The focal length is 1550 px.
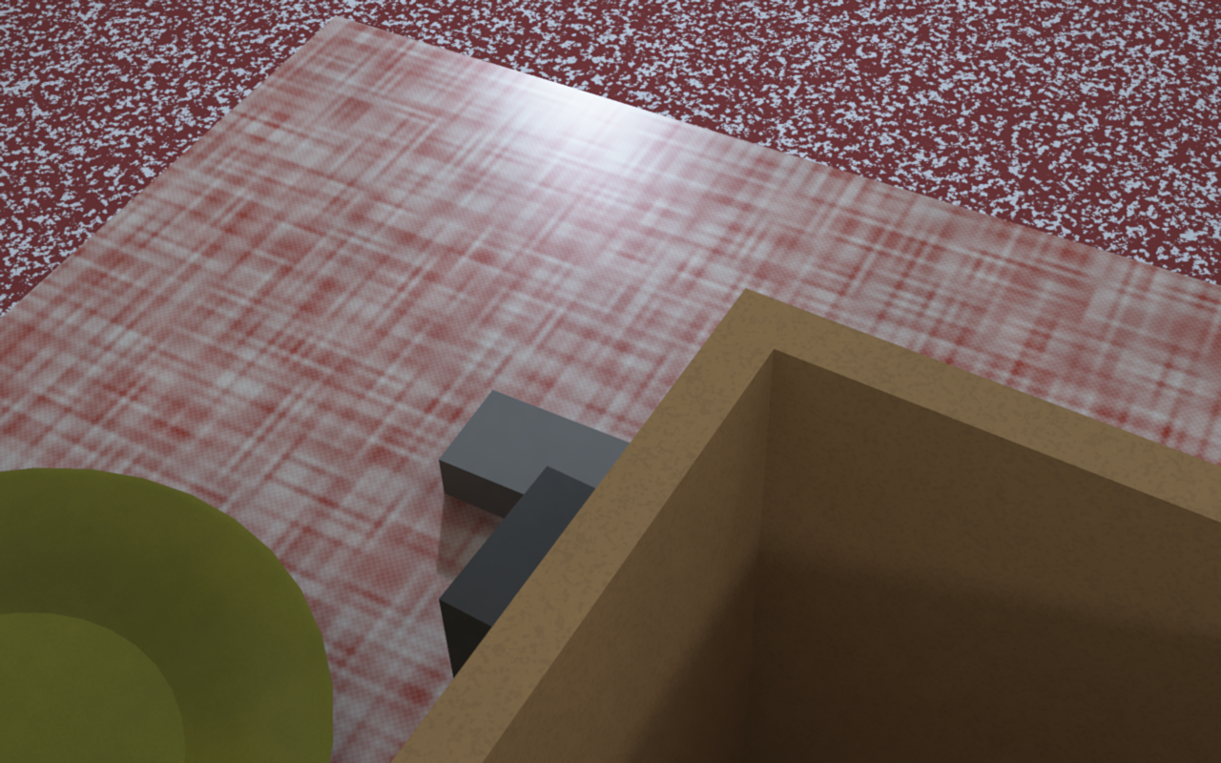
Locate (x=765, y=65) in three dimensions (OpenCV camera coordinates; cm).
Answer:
(20.0, -40.9, 199.9)

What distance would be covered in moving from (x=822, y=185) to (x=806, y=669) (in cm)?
26.7

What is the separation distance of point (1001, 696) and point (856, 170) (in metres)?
1.564

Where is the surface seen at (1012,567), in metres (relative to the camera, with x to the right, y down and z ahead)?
(0.079, 0.037, 0.305)

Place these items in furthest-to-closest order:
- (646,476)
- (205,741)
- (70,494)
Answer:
(70,494) > (205,741) > (646,476)

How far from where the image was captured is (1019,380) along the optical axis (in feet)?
1.711

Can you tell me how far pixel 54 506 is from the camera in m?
0.474

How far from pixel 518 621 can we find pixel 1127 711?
13.7 cm

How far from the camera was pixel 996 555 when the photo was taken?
0.306m

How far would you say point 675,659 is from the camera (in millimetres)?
319

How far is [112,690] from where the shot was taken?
443mm

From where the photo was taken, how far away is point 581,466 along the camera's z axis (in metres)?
0.478

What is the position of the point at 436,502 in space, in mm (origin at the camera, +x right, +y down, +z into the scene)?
(-55, 38, 492)

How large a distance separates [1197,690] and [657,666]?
0.105 m

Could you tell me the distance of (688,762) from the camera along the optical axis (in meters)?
0.362

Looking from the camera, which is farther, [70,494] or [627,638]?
[70,494]

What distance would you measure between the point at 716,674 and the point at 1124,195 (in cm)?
159.1

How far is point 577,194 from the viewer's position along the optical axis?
0.592 metres

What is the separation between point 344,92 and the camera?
0.639m

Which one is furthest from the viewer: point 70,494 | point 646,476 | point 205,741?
point 70,494

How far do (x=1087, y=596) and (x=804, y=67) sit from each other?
1760 mm

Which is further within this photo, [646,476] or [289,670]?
[289,670]

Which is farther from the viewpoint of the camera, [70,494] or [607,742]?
[70,494]
